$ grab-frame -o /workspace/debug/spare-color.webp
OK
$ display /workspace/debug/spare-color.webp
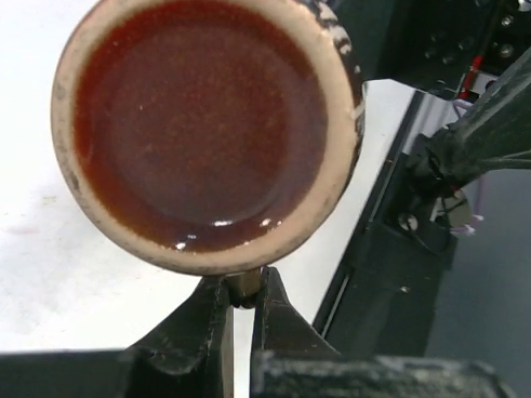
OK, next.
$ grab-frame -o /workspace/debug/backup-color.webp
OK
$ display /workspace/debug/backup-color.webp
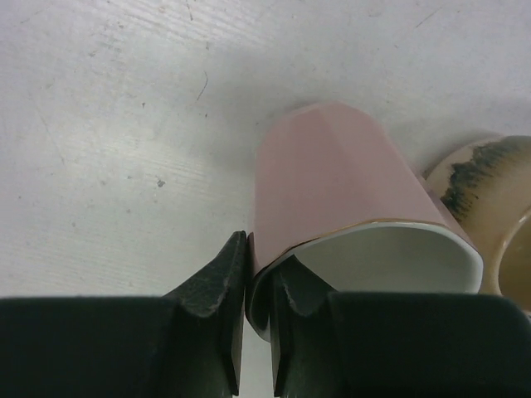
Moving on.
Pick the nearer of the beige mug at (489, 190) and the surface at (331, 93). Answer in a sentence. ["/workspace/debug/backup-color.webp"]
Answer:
Between the beige mug at (489, 190) and the surface at (331, 93), the one that comes first in depth is the beige mug at (489, 190).
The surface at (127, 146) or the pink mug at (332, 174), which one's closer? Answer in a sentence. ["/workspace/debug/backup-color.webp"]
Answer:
Weighing the pink mug at (332, 174) against the surface at (127, 146) for camera distance, the nearer is the pink mug at (332, 174).
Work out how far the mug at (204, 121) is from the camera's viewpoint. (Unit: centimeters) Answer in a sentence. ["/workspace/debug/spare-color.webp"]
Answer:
Seen from the camera, the mug at (204, 121) lies at a depth of 8.9cm.
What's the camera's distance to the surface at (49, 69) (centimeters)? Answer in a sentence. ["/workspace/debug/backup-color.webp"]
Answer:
From the lens, the surface at (49, 69) is about 18.7cm away.
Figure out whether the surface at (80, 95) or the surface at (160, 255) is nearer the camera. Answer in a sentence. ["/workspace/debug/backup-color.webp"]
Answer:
The nearer to the camera, of the surface at (160, 255) and the surface at (80, 95), is the surface at (80, 95).
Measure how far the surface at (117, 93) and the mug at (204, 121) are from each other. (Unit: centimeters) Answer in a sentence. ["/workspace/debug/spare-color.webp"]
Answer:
The distance separating the surface at (117, 93) and the mug at (204, 121) is roughly 1.9cm.
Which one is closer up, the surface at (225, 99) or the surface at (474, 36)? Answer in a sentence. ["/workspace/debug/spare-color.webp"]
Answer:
Comparing the surface at (225, 99) with the surface at (474, 36), the nearer to the camera is the surface at (225, 99).
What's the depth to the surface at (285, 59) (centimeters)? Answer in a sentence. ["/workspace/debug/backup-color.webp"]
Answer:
From the look of it, the surface at (285, 59) is 19.9cm from the camera.
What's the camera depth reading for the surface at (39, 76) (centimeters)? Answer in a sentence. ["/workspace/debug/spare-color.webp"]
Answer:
The range from the camera to the surface at (39, 76) is 56.0cm.
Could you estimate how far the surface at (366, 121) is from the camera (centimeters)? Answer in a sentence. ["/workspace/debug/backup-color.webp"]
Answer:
The estimated depth of the surface at (366, 121) from the camera is 19.4cm.
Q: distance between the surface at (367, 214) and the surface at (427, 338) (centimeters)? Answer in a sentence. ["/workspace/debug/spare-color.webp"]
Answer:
The real-world distance between the surface at (367, 214) and the surface at (427, 338) is approximately 19.1cm.
